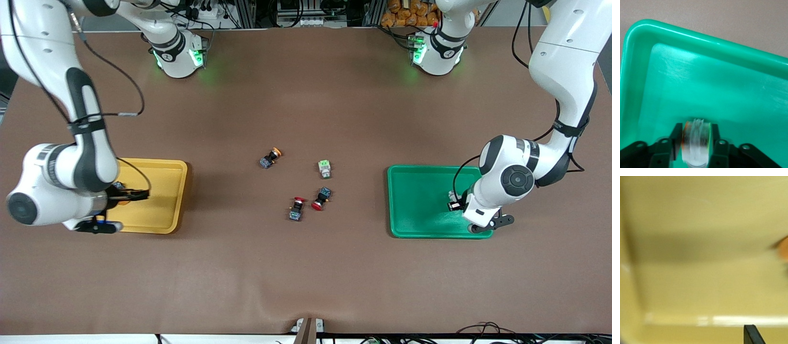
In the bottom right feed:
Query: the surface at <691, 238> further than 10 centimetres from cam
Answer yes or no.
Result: yes
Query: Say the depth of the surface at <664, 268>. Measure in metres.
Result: 0.269 metres
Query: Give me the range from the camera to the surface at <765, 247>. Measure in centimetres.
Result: 25.3 centimetres
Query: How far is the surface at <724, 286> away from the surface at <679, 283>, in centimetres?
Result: 5.6 centimetres
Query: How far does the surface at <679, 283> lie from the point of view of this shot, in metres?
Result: 0.282 metres
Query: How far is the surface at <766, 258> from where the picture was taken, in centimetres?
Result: 26.1 centimetres
